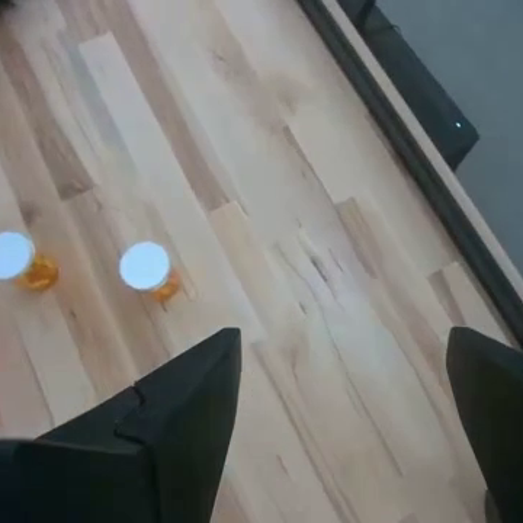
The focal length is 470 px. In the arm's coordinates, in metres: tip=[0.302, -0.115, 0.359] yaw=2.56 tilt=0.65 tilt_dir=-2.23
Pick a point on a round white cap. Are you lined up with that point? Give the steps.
Round white cap: at (146, 259)
Spot straight below the gripper: (290, 390)
Gap right in the image ≈ -0.135 m
Gap up in the image ≈ 0.114 m
Image right, in the arm's axes = (cos(yaw), sin(yaw)) = (cos(2.56), sin(2.56)) = (-0.836, 0.549)
Image up, in the arm's axes = (-sin(yaw), cos(yaw)) = (-0.549, -0.836)
Move = gap right · image right + gap up · image up = -0.135 · (-0.836, 0.549) + 0.114 · (-0.549, -0.836) = (0.050, -0.169) m
New position = tip + move = (0.302, -0.115) + (0.050, -0.169) = (0.352, -0.284) m
Distance to move = √(0.050² + (-0.169)²) = 0.176 m
Lined up (within 0.02 m)? 0.176 ≥ 0.02, so no
